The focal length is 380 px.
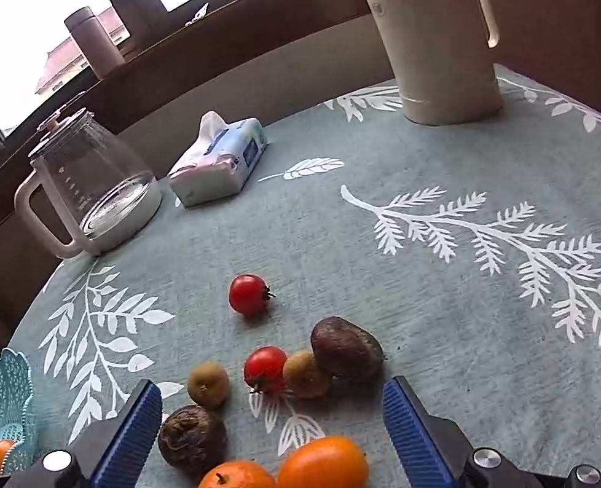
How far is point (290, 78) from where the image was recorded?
25.36 inches

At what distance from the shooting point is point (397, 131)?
0.404m

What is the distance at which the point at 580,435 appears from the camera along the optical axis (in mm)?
121

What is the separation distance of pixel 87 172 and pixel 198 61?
30.0cm

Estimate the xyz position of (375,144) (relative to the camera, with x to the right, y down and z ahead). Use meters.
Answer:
(0.081, -0.107, 0.394)

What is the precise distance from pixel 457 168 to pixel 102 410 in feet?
1.177

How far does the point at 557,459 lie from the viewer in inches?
4.65

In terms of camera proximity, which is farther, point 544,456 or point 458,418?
point 458,418

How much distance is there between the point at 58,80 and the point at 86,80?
0.350 ft

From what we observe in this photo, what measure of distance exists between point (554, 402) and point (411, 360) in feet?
0.272

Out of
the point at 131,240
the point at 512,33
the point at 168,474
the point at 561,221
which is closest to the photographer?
the point at 168,474

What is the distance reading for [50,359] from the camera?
0.330 m

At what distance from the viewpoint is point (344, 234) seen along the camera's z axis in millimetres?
298

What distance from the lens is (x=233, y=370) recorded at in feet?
0.779

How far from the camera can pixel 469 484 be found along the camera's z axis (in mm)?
66

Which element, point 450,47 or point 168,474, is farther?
point 450,47

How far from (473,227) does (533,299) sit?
76mm

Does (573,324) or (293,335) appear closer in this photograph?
(573,324)

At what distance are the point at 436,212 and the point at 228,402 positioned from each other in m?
0.200

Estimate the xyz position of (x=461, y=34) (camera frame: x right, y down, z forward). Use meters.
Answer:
(0.168, -0.220, 0.325)

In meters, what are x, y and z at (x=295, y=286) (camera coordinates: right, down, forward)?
(-0.004, 0.031, 0.277)

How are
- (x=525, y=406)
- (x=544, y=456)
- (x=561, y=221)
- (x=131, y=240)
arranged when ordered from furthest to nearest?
(x=131, y=240), (x=561, y=221), (x=525, y=406), (x=544, y=456)

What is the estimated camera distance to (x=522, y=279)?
201 millimetres
